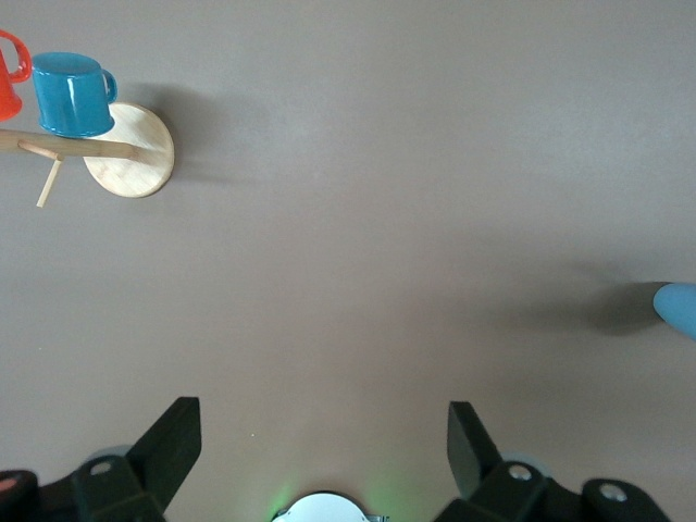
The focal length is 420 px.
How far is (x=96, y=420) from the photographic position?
70.6cm

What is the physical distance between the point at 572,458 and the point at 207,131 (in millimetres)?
761

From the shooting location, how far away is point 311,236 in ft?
2.032

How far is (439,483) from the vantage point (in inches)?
27.65

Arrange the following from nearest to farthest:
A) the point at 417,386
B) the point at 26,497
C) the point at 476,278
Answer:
the point at 26,497 → the point at 476,278 → the point at 417,386

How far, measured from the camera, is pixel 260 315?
0.651 meters

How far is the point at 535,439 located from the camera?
2.217ft

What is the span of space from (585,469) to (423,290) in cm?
40.8

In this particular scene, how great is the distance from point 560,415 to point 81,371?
780mm

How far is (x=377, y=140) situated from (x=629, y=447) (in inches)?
24.65

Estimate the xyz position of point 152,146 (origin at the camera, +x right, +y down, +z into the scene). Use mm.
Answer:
(-279, -168, 589)

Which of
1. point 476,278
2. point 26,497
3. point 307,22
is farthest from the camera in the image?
point 476,278

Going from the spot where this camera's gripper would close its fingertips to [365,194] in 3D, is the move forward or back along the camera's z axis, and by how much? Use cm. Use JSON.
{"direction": "forward", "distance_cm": 43.8}

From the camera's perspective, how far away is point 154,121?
0.582 metres

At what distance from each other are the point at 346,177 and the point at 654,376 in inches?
22.02

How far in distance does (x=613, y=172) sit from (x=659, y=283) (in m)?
0.180

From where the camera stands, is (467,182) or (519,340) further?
(519,340)

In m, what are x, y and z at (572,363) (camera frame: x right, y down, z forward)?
(0.340, 0.151, 0.644)

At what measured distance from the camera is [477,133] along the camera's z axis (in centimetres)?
57.6

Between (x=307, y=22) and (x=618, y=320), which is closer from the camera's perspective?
(x=307, y=22)

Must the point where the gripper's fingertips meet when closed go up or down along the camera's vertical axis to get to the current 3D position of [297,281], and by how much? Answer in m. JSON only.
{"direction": "up", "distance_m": 0.039}

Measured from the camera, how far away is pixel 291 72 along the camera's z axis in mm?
570

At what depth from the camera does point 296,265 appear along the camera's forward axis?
2.069 ft

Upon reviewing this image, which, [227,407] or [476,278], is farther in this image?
[227,407]

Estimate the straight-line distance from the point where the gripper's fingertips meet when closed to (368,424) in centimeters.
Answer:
55.7

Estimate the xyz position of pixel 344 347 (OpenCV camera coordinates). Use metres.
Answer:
(-0.011, 0.127, 0.656)

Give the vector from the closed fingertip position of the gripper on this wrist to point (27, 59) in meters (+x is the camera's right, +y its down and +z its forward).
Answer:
(-0.277, -0.245, 0.207)
